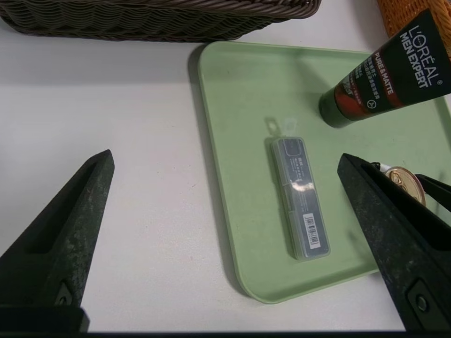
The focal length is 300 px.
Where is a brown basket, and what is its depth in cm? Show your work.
Position in the image: (155, 20)
Edges: (4, 20), (283, 20)
Size in pixels = 283 - 4 = 279 px
Real size ≈ 23.5 cm
Depth = focal length * real size / size in pixels = 300 * 23.5 / 279 = 25.3 cm
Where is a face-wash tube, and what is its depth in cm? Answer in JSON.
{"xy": [405, 75], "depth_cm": 27.6}
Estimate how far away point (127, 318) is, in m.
0.239
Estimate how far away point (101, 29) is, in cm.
26.7
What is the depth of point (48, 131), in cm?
25.3
